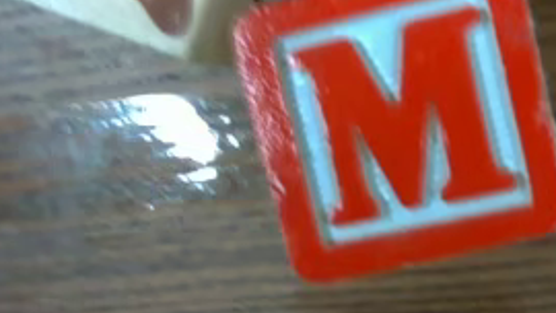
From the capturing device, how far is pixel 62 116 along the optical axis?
0.375ft

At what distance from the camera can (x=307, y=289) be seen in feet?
0.342

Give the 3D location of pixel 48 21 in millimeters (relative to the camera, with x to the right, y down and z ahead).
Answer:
(-35, -21, 113)

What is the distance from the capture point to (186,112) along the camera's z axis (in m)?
0.107

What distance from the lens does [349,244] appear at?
0.228ft

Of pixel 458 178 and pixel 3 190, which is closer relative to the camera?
pixel 458 178

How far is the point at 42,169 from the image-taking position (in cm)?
11.6

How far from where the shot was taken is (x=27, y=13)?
0.114 m

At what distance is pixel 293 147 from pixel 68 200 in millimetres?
58

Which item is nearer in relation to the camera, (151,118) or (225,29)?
(225,29)

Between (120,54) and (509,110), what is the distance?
6.7 cm

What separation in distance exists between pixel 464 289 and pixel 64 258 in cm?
6.5

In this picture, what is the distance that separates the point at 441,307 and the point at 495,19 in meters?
0.051

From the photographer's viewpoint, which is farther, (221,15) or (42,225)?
(42,225)

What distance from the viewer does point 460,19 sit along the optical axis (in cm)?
6.3

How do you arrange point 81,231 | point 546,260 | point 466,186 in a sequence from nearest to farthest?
1. point 466,186
2. point 546,260
3. point 81,231

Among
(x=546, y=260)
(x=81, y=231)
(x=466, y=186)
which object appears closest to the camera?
(x=466, y=186)

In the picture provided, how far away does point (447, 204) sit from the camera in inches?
2.59

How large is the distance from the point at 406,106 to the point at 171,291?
0.060m

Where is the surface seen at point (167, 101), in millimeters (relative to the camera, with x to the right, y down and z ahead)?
(-16, -8, 108)

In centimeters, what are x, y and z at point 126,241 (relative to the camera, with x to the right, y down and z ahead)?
(-2.3, 1.4, 11.3)

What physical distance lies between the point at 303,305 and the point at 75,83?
0.165ft

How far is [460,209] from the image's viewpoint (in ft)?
0.215
